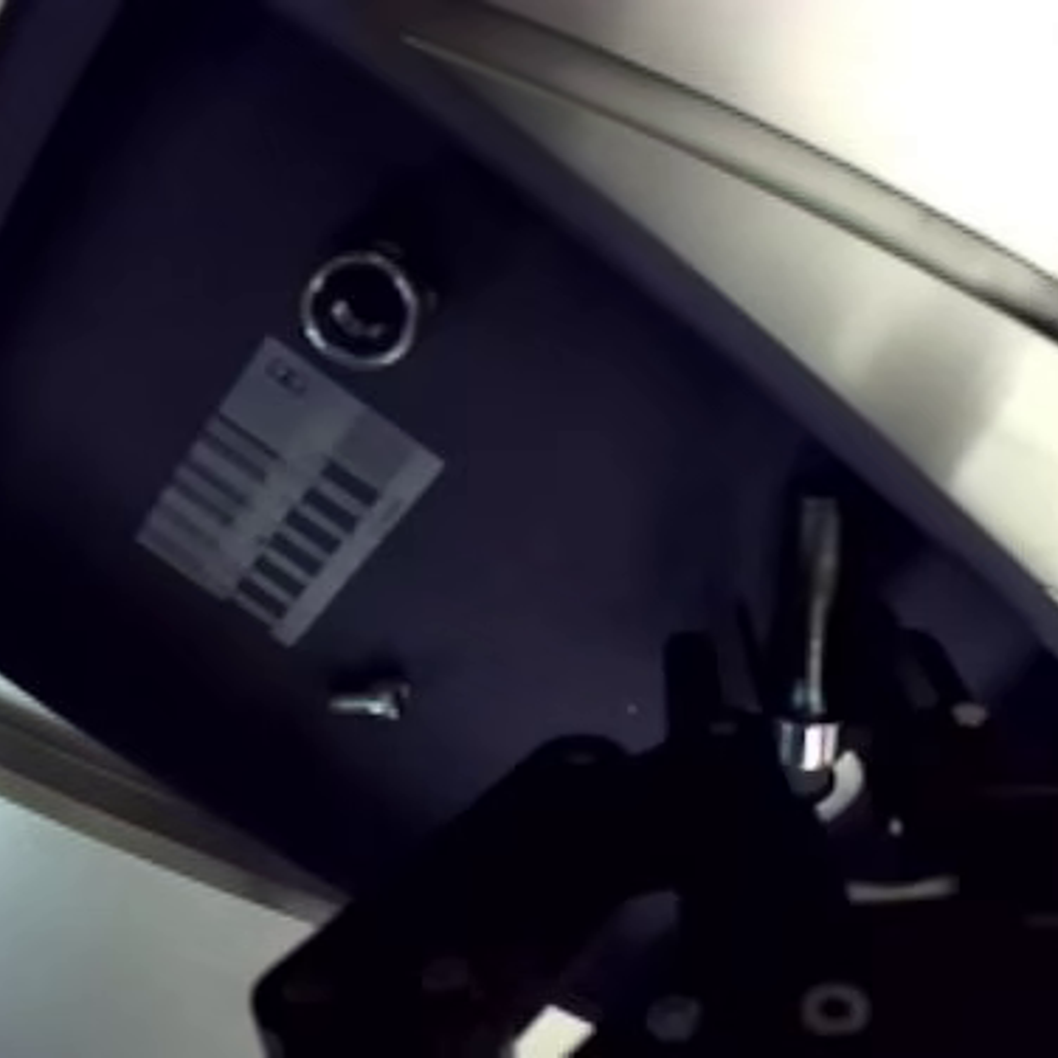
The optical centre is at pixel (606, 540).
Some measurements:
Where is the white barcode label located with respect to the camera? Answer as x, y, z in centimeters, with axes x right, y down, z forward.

-5.1, -1.1, 17.6

